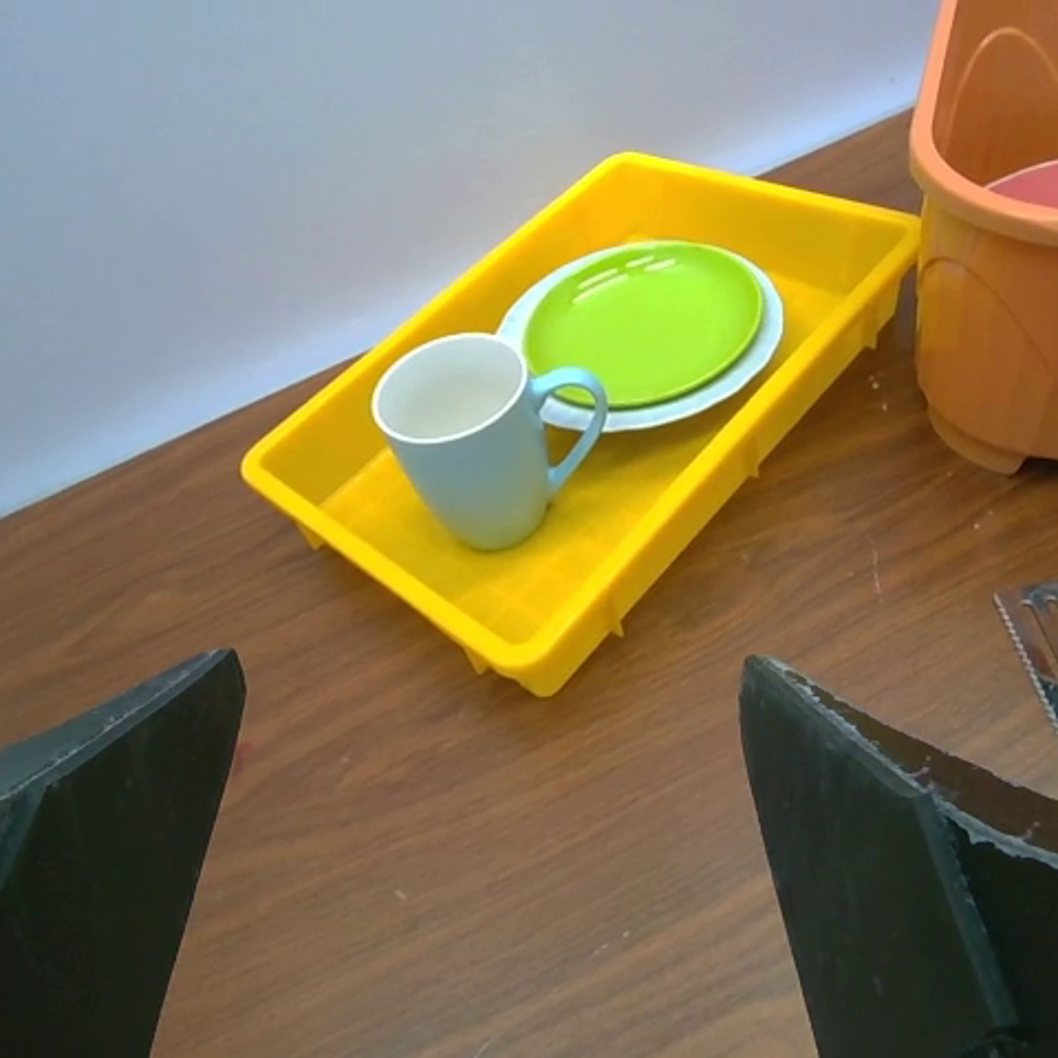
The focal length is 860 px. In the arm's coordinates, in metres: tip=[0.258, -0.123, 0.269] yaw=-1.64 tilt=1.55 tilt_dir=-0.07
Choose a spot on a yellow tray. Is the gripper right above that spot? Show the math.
Yellow tray: at (311, 452)
Going straight down, the gripper lands at: (666, 1010)
Gap right in the picture ≈ -0.180 m
Gap up in the picture ≈ 0.312 m
Picture right, in the arm's axes = (cos(yaw), sin(yaw)) = (cos(-1.64), sin(-1.64)) = (-0.069, -0.998)
Picture up, in the arm's axes = (-sin(yaw), cos(yaw)) = (0.998, -0.069)
Move = gap right × picture right + gap up × picture up = -0.180 × (-0.069, -0.998) + 0.312 × (0.998, -0.069) = (0.324, 0.158) m
New position = tip + move = (0.258, -0.123) + (0.324, 0.158) = (0.582, 0.035) m
Length of the move = √(0.324² + 0.158²) = 0.360 m
Lined up (within 0.02 m)? 0.360 ≥ 0.02, so no
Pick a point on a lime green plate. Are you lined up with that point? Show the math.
Lime green plate: at (660, 318)
Going straight down, the gripper lands at: (666, 1010)
Gap right in the picture ≈ 0.044 m
Gap up in the picture ≈ 0.376 m
Picture right, in the arm's axes = (cos(yaw), sin(yaw)) = (cos(-1.64), sin(-1.64)) = (-0.069, -0.998)
Picture up, in the arm's axes = (-sin(yaw), cos(yaw)) = (0.998, -0.069)
Move = gap right × picture right + gap up × picture up = 0.044 × (-0.069, -0.998) + 0.376 × (0.998, -0.069) = (0.372, -0.070) m
New position = tip + move = (0.258, -0.123) + (0.372, -0.070) = (0.630, -0.193) m
Length of the move = √(0.372² + (-0.070)²) = 0.379 m
Lined up (within 0.02 m)? 0.379 ≥ 0.02, so no
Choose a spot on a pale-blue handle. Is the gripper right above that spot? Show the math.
Pale-blue handle: at (567, 375)
Going straight down, the gripper lands at: (666, 1010)
Gap right in the picture ≈ -0.008 m
Gap up in the picture ≈ 0.269 m
Picture right, in the arm's axes = (cos(yaw), sin(yaw)) = (cos(-1.64), sin(-1.64)) = (-0.069, -0.998)
Picture up, in the arm's axes = (-sin(yaw), cos(yaw)) = (0.998, -0.069)
Move = gap right × picture right + gap up × picture up = -0.008 × (-0.069, -0.998) + 0.269 × (0.998, -0.069) = (0.269, -0.011) m
New position = tip + move = (0.258, -0.123) + (0.269, -0.011) = (0.527, -0.134) m
Length of the move = √(0.269² + (-0.011)²) = 0.269 m
Lined up (within 0.02 m)? 0.269 ≥ 0.02, so no
